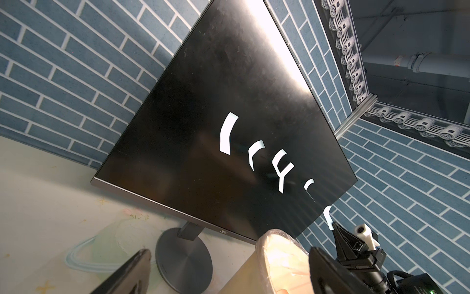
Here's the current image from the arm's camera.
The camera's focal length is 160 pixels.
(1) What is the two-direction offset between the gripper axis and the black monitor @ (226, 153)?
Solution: You'd move 0.3in left and 2.1in down.
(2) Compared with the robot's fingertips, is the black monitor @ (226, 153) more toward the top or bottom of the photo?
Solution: The black monitor @ (226, 153) is nearer the top of the photo than the robot's fingertips.
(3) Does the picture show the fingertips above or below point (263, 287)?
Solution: The fingertips appear above point (263, 287) in the picture.
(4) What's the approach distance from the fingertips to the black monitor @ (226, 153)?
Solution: 8.9in in the pointing direction.
